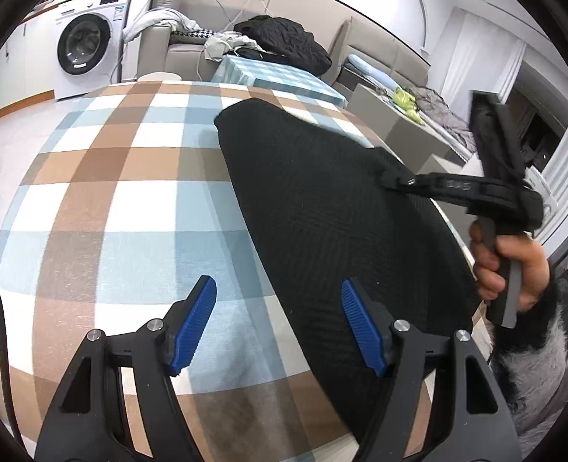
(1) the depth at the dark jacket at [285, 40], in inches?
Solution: 57.3 in.
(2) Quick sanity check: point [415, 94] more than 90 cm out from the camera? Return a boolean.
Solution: True
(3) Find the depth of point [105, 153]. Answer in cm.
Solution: 23.0 cm.
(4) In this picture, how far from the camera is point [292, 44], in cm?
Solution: 147.0 cm.
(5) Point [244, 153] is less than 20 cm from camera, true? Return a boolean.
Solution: False
